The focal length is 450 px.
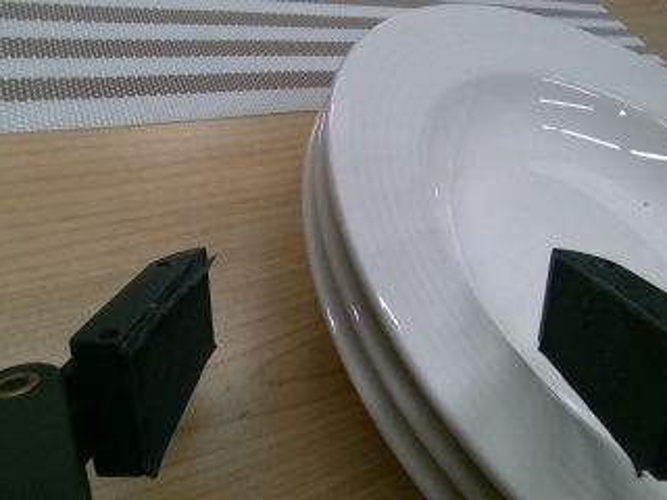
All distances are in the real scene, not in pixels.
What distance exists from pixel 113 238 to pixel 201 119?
2.34 inches

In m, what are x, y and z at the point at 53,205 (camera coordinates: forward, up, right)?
(0.132, 0.013, -0.082)

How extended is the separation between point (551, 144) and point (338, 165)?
0.379 ft

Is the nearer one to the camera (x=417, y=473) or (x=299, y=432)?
(x=417, y=473)

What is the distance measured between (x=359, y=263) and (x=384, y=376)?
2.2 centimetres

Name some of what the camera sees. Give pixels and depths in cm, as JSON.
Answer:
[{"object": "plates", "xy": [478, 259], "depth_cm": 14.5}]

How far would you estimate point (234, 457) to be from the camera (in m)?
0.110

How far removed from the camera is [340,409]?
0.408 feet

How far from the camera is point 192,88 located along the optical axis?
176 millimetres

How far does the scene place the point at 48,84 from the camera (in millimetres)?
156

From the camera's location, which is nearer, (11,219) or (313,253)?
(313,253)

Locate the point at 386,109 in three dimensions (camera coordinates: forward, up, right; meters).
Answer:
(0.123, 0.038, 0.014)

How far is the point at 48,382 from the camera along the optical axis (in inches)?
2.38

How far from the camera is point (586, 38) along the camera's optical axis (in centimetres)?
18.9

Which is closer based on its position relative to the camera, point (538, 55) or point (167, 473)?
point (167, 473)

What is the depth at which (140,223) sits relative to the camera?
0.451 ft

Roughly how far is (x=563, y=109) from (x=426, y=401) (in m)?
0.147

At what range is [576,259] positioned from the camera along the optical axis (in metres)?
0.085
